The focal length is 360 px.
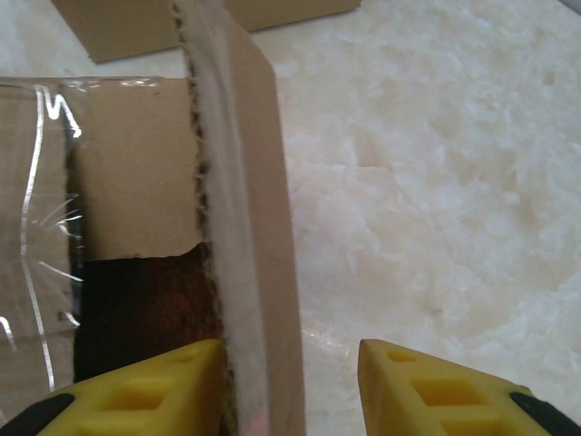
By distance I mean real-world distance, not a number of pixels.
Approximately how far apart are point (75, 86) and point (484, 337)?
1.130ft

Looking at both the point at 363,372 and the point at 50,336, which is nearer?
the point at 363,372

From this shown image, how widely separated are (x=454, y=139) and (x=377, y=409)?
30.5 cm

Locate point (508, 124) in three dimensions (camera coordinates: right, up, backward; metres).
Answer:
(0.208, 0.093, -0.338)

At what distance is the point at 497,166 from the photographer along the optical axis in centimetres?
33.2

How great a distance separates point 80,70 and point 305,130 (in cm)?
18.5

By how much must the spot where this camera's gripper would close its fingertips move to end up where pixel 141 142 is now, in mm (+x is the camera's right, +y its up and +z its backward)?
(-53, 63, -32)

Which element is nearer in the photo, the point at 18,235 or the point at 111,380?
the point at 111,380

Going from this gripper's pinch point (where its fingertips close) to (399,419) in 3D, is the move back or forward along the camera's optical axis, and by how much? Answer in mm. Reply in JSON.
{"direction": "back", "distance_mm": 30}

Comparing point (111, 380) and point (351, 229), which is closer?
point (111, 380)

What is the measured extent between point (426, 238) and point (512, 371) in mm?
142

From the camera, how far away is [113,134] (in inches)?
4.85

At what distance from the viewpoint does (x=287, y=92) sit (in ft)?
1.000

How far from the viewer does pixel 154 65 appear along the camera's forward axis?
28.9cm

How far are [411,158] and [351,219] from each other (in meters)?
0.079

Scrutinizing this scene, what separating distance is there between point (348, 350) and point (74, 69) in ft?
1.027

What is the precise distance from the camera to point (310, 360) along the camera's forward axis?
0.286m

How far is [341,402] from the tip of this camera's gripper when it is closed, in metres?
0.227

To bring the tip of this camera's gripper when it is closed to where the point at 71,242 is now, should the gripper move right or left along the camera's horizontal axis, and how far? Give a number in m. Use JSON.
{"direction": "left", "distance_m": 0.073}

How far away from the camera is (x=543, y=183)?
338 mm

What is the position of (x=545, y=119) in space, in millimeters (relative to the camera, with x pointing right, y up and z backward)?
(249, 100, -345)

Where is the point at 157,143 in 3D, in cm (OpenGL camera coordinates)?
(-4.7, 2.8, -12.6)

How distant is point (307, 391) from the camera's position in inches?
11.16

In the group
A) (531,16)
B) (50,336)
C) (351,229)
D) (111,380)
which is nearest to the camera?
(111,380)

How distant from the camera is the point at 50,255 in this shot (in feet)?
0.376

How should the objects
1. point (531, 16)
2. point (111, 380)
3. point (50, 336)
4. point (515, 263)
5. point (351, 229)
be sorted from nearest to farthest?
point (111, 380)
point (50, 336)
point (351, 229)
point (515, 263)
point (531, 16)

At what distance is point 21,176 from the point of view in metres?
0.114
